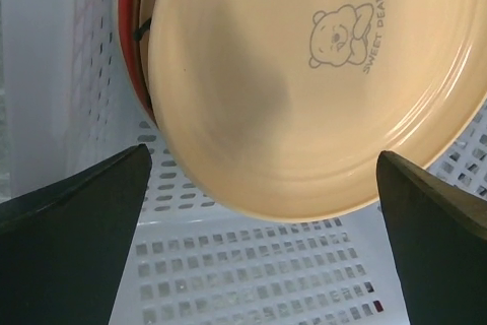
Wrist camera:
Operator: By how much, and which way, is the tan plate at 341,3 off to the side of the gripper (m)?
Robot: It comes to 0.036 m to the right.
Operator: if the hand moves 0.1 m straight ahead, does it still fall short of the tan plate at 341,3
Return a boolean.
Robot: False
Operator: Give the lateral move that would center the gripper on the white plastic bin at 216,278. Answer in m.
Robot: 0.033 m to the left to line up with the white plastic bin.
Operator: What is the depth value of the white plastic bin (m)?
Robot: Its depth is about 0.255 m.
